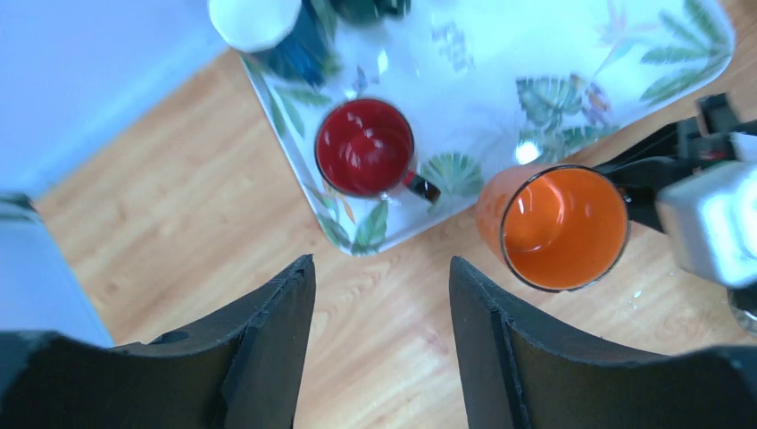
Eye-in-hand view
Which horizontal side of the red mug at pixel (x=363, y=138) does the robot's hand occupy in the photo?
Right.
Say left or right: where is the gripper relative to the orange mug at pixel (x=553, y=223) in the picture?
Left.
Compared with the leaf-print tray at pixel (x=516, y=78), is the red mug at pixel (x=363, y=138) further right or left in the photo?
Left.
